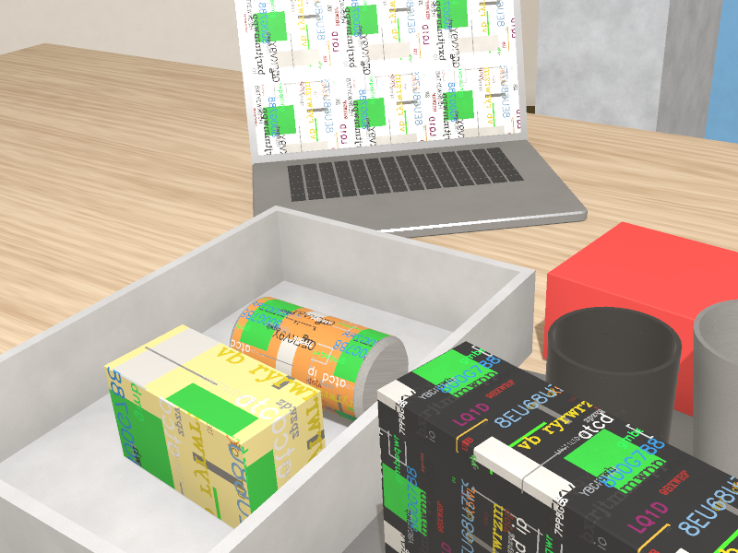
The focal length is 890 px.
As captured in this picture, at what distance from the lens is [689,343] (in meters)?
0.608

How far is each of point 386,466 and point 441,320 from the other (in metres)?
0.322

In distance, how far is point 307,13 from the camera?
1079 millimetres

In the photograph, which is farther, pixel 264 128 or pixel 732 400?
pixel 264 128

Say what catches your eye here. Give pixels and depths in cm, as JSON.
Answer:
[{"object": "laptop", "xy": [395, 115], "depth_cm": 110.8}, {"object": "can", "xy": [321, 353], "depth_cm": 61.8}, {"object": "box", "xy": [213, 421], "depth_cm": 52.4}]

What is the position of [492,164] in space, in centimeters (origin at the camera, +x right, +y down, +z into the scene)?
(14.6, -13.3, 105.7)

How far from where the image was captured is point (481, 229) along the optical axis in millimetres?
920

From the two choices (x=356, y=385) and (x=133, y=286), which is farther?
(x=133, y=286)

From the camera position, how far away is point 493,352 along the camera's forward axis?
0.652 meters

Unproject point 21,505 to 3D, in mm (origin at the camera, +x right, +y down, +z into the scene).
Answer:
(-184, 122, 473)

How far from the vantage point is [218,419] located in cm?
52.5

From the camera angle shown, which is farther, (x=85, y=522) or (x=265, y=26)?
(x=265, y=26)

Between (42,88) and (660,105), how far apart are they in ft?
3.798

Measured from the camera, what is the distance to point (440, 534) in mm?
417

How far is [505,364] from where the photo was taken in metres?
0.429

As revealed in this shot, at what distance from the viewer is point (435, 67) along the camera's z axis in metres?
1.104

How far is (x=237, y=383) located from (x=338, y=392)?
0.081m

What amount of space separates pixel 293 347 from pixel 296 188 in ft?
1.374
